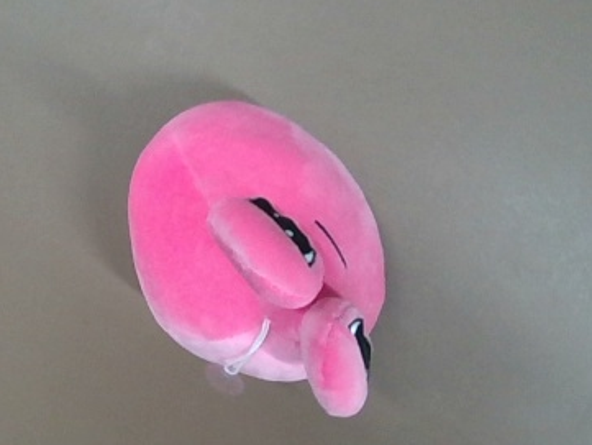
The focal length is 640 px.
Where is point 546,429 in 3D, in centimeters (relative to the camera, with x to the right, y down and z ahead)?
(20.2, 16.7, 51.6)

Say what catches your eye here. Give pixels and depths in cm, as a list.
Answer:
- toy [253,265]: 27.7 cm

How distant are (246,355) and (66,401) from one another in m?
0.21

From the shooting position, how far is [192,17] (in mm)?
424

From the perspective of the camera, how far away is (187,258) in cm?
33.5

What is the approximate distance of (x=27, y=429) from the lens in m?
0.48

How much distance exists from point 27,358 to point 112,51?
0.777ft

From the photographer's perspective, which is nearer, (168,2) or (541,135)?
(168,2)

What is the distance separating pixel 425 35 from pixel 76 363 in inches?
13.50

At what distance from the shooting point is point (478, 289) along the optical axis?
19.03 inches

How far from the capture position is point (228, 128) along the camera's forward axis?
358mm

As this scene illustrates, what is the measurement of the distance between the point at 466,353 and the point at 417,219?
0.380ft

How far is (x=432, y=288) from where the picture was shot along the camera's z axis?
48.0 centimetres

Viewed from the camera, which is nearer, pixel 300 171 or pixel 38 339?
pixel 300 171

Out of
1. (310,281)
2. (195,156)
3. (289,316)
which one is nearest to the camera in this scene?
(310,281)

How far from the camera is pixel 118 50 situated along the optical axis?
0.42 m

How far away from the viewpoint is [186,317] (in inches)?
13.80

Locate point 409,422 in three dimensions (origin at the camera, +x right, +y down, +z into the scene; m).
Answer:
(0.091, 0.161, 0.505)
